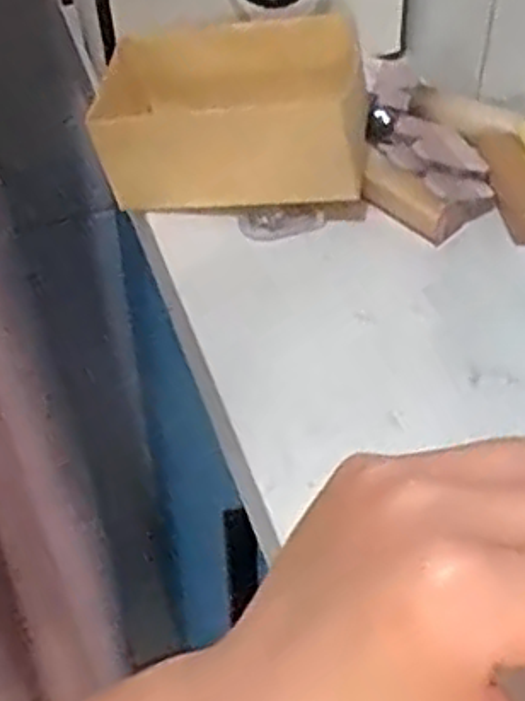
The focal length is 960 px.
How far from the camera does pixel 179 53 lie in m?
0.513

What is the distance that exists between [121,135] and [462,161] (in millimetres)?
178

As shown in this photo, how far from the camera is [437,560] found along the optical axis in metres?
0.180

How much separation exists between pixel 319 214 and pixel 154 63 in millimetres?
126

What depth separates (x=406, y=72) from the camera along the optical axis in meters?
0.566

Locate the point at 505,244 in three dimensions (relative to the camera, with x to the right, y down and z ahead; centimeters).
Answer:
(12.5, -5.5, 48.7)

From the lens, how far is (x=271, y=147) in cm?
47.0

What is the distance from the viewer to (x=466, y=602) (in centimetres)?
17.6

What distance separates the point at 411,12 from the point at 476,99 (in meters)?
0.073

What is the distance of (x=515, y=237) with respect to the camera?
0.488 m

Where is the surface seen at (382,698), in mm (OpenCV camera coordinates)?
(22, 63, 187)

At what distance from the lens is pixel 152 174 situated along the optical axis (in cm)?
49.0

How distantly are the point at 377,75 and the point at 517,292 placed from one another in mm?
184

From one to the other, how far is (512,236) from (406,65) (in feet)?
0.509

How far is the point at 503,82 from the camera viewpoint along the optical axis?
53.6 centimetres

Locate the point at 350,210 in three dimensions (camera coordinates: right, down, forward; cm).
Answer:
(4.7, -7.5, 50.2)

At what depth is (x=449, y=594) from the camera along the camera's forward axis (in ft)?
0.578
